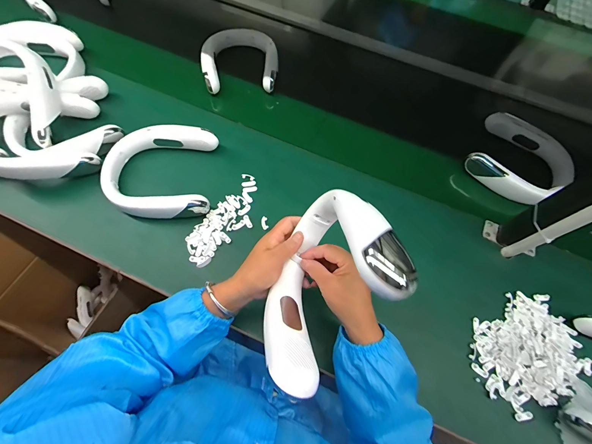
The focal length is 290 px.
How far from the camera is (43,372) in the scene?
1.078ft

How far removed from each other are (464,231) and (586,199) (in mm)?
235

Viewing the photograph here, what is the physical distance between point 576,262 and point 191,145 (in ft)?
2.679

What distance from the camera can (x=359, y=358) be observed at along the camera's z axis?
35.2 centimetres

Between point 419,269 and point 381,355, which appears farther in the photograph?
point 419,269

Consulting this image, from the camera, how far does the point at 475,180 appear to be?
676 millimetres

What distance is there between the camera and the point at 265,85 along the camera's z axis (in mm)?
743

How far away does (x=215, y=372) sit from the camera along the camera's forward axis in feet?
1.684

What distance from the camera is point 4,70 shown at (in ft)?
2.106

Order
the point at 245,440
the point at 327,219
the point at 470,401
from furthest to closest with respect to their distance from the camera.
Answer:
the point at 470,401 > the point at 327,219 > the point at 245,440

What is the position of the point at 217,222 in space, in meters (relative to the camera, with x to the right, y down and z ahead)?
(-0.155, 0.001, 0.571)

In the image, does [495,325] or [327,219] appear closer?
[327,219]

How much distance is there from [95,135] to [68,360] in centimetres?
44.2

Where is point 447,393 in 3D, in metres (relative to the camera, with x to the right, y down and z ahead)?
(0.284, 0.322, 0.544)

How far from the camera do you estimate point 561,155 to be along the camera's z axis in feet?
2.141

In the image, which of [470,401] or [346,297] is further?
[470,401]

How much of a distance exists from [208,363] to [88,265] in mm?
826

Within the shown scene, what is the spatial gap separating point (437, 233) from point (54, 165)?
80.1 centimetres

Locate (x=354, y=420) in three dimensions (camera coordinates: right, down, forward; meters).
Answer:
(0.075, 0.253, 0.369)

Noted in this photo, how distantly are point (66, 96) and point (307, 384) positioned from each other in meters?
0.742

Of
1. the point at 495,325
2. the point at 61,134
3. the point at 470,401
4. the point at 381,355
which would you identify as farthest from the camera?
the point at 61,134

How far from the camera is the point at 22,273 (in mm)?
862

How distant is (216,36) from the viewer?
0.803 meters
